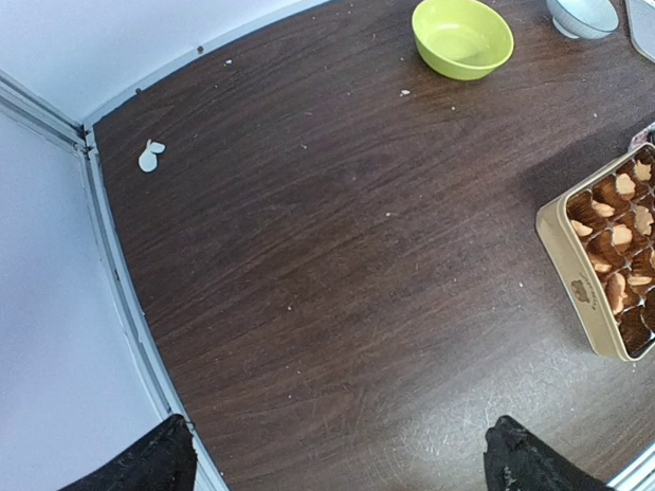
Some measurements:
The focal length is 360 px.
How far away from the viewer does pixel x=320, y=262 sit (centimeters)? About 33.8 cm.
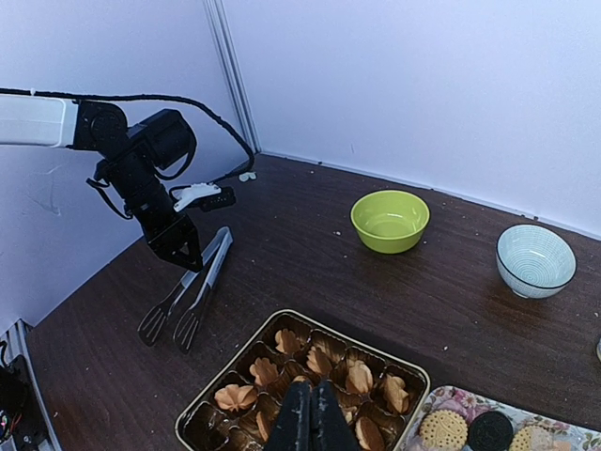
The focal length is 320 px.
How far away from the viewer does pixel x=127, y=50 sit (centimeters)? About 51.3 cm.
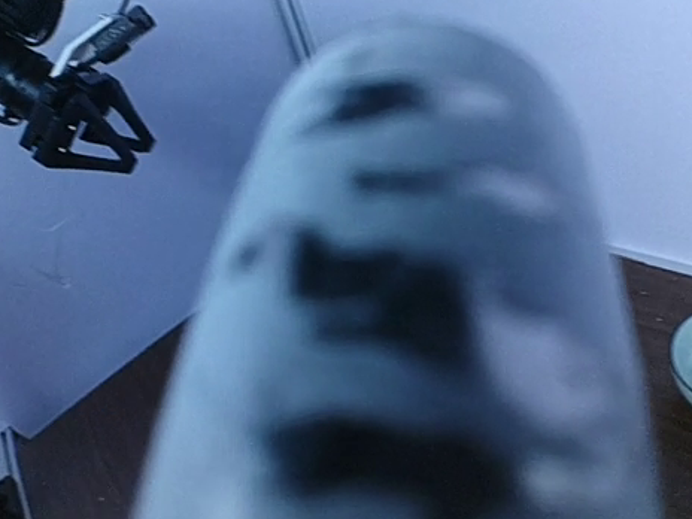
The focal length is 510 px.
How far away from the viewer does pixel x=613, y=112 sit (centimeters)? About 47.7 cm.
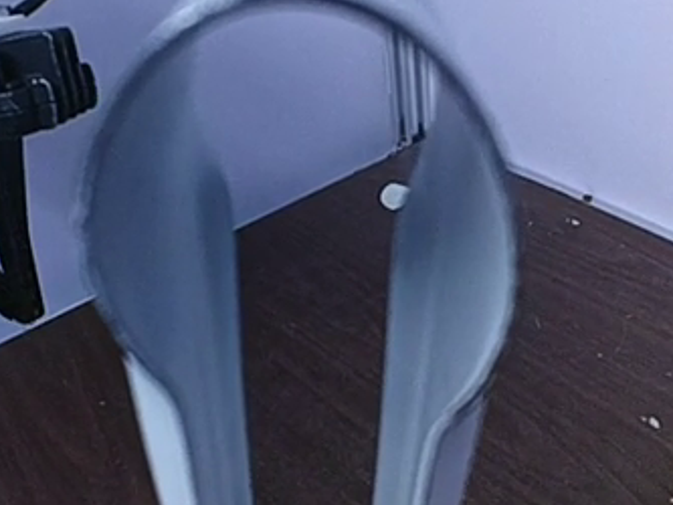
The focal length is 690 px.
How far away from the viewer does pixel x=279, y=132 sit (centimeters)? About 63.9 cm.
